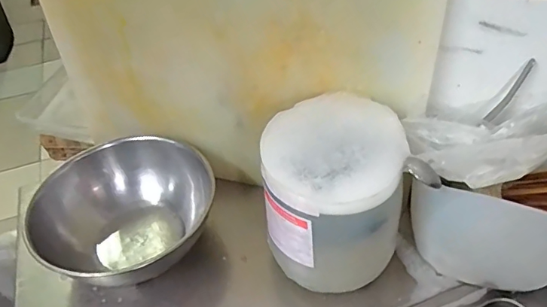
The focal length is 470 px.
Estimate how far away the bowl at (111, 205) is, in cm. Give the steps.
Edge pixels: (26, 211), (208, 211)
Real size ≈ 22.9 cm
Apparent size = 208 - 26 = 182 px
Distance from the camera = focal length * real size / apparent size = 470 * 22.9 / 182 = 59.1 cm
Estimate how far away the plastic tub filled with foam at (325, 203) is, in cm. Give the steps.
Edge pixels: (334, 92), (334, 292)
Real size ≈ 22.1 cm
Apparent size = 292 - 92 = 200 px
Distance from the camera = focal length * real size / apparent size = 470 * 22.1 / 200 = 51.9 cm
